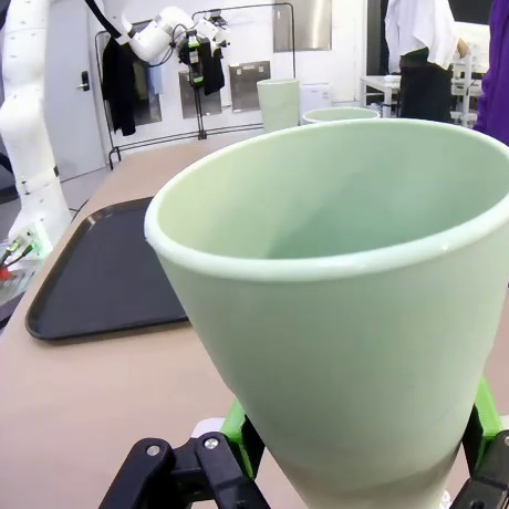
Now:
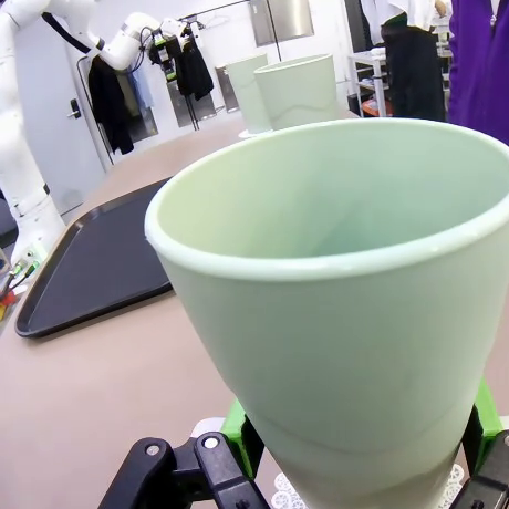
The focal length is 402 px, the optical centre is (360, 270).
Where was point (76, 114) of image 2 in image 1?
[85, 87]
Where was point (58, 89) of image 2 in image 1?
[73, 59]
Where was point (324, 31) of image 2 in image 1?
[342, 48]
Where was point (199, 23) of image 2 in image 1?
[222, 19]
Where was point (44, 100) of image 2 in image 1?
[56, 66]
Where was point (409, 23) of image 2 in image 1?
[430, 59]
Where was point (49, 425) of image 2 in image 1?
[68, 442]
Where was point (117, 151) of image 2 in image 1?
[119, 130]
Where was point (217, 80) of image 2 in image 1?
[229, 78]
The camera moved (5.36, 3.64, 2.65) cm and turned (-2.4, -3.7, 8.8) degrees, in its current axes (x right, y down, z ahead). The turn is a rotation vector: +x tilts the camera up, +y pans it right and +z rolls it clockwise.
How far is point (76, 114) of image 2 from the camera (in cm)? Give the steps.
Match in image 1: (85, 87)
Lens distortion: too large to triangulate
Depth by eye ≈ 282.5 cm
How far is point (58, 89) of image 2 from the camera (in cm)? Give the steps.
Match in image 1: (73, 59)
Lens distortion: too large to triangulate
Depth by eye ≈ 261.6 cm
